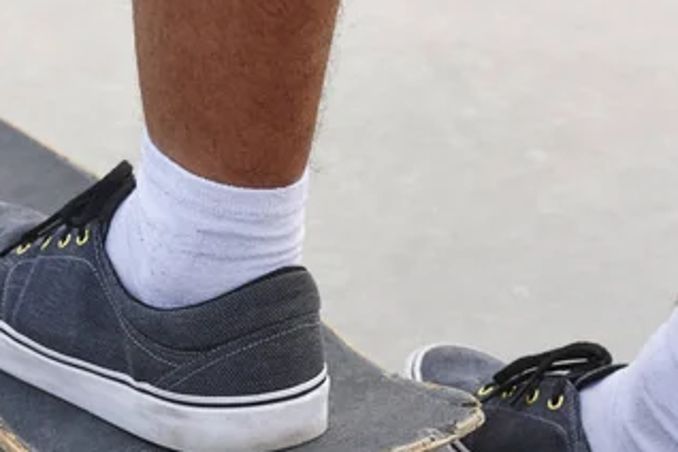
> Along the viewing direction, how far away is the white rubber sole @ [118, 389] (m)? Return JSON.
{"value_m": 1.34}
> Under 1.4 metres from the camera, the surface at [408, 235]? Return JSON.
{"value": false}
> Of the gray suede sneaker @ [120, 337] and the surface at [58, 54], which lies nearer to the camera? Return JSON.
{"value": "gray suede sneaker @ [120, 337]"}
